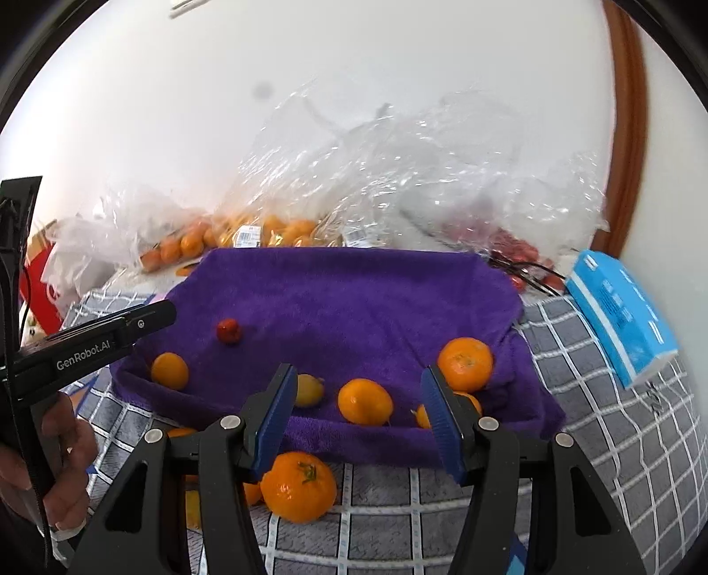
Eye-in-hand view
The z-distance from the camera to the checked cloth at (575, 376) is 18 centimeters.
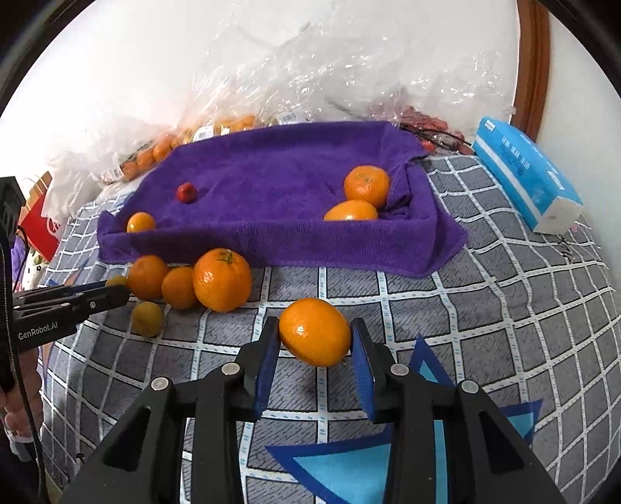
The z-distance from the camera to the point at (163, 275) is 17 centimeters.
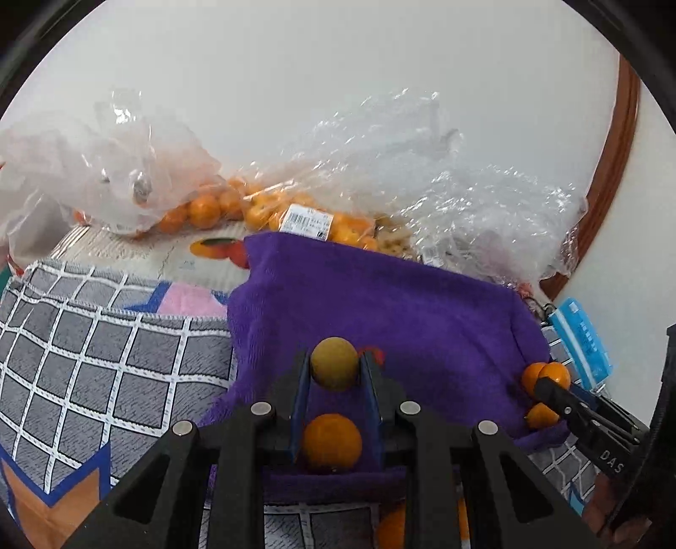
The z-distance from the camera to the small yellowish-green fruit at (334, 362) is 11 centimeters.
